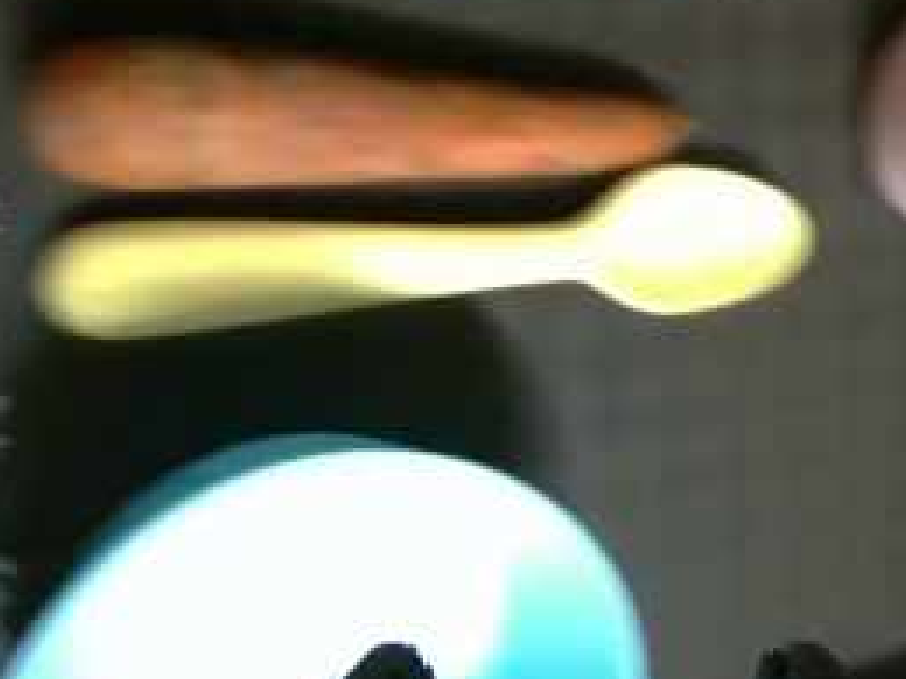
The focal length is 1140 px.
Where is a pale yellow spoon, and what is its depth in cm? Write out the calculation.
Location: (690, 243)
Endpoints: (39, 268), (811, 233)
Span in the image = sqrt((811 - 39)**2 + (268 - 233)**2) = 773 px
Actual span ~ 16.4 cm
Distance from the camera = focal length * actual span / span in the image = 1140 * 16.4 / 773 = 24.2 cm
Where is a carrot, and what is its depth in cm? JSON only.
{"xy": [162, 117], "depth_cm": 19.1}
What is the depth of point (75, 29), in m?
0.205
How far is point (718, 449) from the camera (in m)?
0.285
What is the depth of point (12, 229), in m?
0.206
